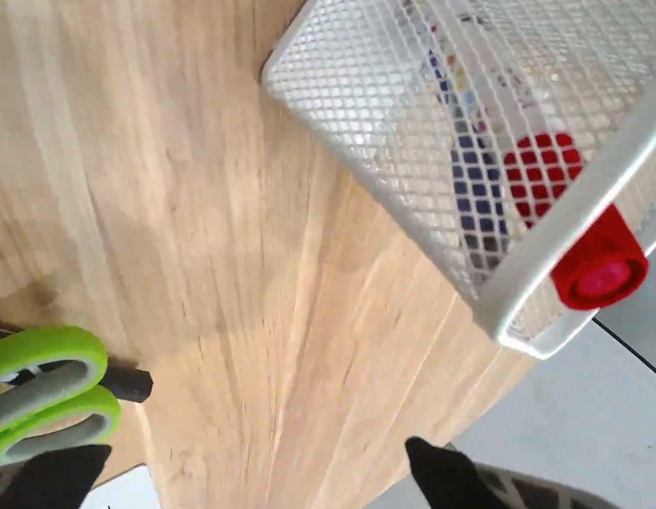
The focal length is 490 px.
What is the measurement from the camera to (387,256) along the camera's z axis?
0.953 ft

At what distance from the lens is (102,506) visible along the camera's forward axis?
0.835 feet

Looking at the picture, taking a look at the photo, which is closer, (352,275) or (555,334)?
(555,334)

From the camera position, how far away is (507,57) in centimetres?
11.2

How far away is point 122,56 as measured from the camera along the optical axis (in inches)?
5.06

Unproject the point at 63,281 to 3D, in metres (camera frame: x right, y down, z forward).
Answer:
(-0.090, 0.007, 0.155)

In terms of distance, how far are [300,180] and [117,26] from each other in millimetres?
96

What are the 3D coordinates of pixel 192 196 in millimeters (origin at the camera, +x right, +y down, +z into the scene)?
(-47, -22, 172)

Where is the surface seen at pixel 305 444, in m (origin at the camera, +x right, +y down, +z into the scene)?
(-0.016, 0.161, 0.403)

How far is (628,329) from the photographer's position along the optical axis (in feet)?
6.805

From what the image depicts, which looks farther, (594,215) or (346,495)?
(346,495)

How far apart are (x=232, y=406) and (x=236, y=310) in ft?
0.284

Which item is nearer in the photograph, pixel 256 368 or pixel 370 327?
pixel 256 368

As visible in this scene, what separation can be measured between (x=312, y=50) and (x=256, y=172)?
0.162 feet

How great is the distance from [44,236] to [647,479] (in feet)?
7.959

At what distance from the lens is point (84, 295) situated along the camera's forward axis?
0.164m

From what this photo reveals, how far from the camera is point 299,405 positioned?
13.51 inches

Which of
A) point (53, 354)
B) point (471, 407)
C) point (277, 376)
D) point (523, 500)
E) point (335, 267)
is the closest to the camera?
point (523, 500)

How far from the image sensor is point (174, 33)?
0.135m

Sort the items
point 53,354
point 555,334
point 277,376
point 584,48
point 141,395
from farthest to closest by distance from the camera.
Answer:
1. point 277,376
2. point 141,395
3. point 555,334
4. point 53,354
5. point 584,48

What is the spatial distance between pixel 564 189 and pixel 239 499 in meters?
0.395

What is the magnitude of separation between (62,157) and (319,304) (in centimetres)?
16.8

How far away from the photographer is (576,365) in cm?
203.8
